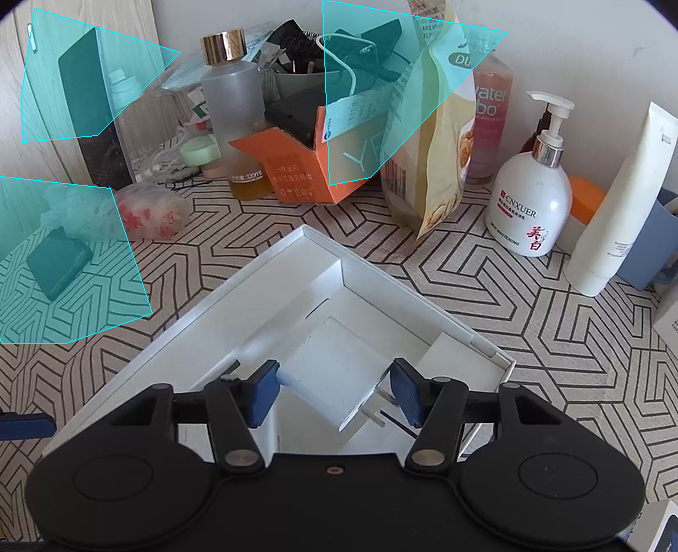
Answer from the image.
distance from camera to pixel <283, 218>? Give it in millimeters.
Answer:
299mm
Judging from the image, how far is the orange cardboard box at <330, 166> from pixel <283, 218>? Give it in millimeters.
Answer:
76mm
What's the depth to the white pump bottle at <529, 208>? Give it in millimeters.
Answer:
216mm
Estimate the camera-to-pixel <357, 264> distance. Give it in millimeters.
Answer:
208mm
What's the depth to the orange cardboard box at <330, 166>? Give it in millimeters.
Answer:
248mm
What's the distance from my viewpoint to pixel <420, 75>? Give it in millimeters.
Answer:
151mm
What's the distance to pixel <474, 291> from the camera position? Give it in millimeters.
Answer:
231mm
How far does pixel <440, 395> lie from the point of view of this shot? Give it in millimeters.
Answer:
84mm
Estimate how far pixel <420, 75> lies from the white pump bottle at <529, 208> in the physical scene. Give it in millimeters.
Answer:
140mm
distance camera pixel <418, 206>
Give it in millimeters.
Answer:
220mm
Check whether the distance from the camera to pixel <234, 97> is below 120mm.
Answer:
no
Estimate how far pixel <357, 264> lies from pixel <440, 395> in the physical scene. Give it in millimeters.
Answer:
134mm
